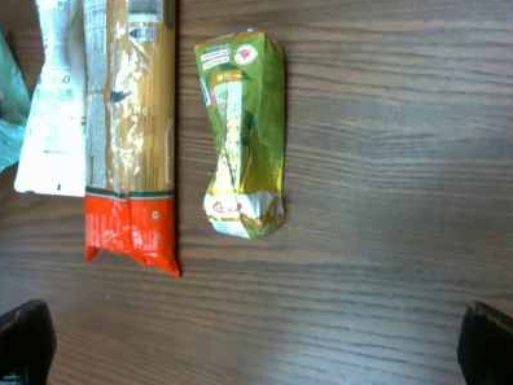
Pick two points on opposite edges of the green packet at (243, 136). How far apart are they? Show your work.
Actual span ≈ 13.8 cm
Edges: (238, 34), (249, 238)
Span in the image = √((249 − 238)² + (238 − 34)²) = 204 px
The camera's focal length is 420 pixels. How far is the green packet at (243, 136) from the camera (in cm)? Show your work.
Depth = focal length × actual span ÷ span in the image = 420 × 13.8 ÷ 204 = 28.4 cm
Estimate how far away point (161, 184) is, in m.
0.333
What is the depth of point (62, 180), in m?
0.378
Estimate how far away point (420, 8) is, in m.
0.270
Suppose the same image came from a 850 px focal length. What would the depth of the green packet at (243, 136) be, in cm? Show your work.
Depth = focal length × actual span ÷ span in the image = 850 × 13.8 ÷ 204 = 57.5 cm
